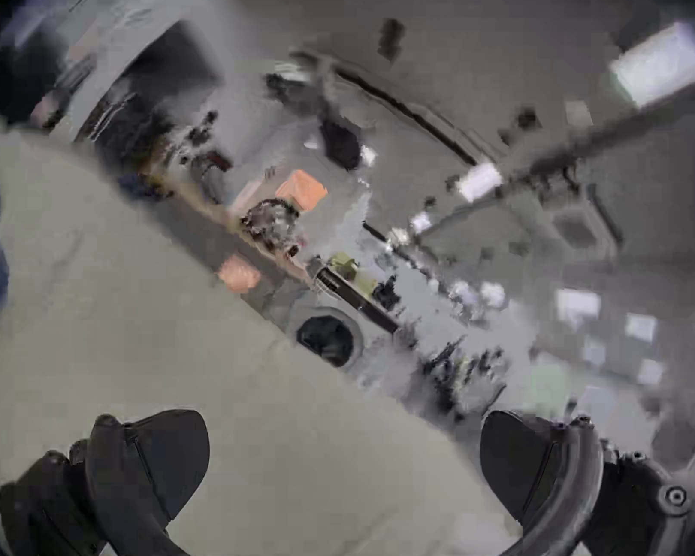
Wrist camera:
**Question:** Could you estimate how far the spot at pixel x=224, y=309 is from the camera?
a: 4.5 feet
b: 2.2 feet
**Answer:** b

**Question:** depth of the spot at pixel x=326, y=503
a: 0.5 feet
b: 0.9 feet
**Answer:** b

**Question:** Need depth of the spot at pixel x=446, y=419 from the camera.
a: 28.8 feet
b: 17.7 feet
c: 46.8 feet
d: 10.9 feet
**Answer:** d

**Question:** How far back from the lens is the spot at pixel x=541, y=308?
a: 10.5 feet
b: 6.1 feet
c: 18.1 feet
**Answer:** c

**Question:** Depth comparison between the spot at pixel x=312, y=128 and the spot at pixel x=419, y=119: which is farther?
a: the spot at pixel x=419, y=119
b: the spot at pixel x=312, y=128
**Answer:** b

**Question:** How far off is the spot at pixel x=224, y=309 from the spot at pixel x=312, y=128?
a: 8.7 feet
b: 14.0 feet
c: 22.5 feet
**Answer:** c

